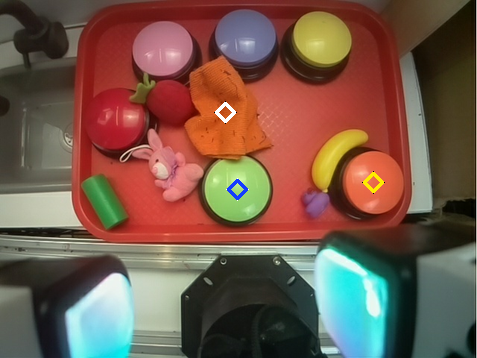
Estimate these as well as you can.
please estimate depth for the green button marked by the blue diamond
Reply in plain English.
In camera coordinates, the green button marked by the blue diamond has a depth of 26.1 cm.
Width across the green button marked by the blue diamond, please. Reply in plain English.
For the green button marked by the blue diamond, the width is 7.9 cm.
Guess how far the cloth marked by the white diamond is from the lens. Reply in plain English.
The scene depth at the cloth marked by the white diamond is 25.4 cm.
